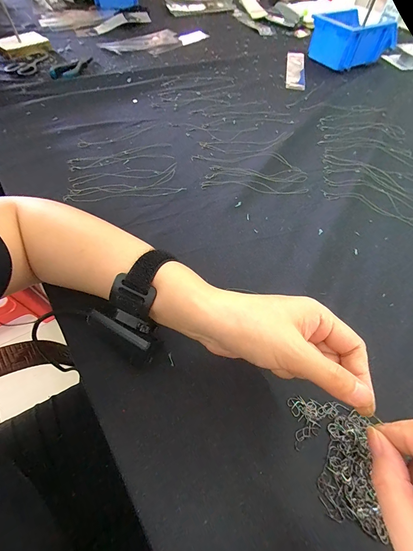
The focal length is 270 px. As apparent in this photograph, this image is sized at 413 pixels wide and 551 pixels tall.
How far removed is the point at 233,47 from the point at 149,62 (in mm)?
229

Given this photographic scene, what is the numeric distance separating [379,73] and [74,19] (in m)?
0.809

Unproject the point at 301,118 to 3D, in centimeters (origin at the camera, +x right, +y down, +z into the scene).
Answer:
(18.1, -30.0, 51.3)

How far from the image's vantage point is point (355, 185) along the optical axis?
405 mm

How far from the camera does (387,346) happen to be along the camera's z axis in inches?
11.18

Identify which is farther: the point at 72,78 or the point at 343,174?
the point at 72,78

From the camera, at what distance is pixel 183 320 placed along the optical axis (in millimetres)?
203

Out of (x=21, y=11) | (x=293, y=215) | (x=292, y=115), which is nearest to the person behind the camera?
(x=293, y=215)

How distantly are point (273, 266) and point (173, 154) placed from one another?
260 mm

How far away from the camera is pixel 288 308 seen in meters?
0.193

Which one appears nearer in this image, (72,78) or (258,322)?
(258,322)

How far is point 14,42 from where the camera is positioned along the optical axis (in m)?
0.587

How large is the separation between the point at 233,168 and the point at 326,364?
339 millimetres

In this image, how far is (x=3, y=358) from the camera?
0.369 meters

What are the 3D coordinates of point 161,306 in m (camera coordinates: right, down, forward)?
(-0.036, 0.024, 0.208)

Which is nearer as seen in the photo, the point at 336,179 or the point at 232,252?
the point at 232,252

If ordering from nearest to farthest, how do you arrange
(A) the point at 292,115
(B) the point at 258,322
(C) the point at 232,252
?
(B) the point at 258,322 < (C) the point at 232,252 < (A) the point at 292,115

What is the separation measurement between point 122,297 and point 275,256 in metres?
0.198

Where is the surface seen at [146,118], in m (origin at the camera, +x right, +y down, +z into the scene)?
(-0.111, -0.288, 0.489)

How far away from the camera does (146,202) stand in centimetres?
37.2

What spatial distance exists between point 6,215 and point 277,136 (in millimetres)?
433

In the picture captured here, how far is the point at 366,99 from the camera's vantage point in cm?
56.5

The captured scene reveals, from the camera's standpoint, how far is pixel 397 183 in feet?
1.382
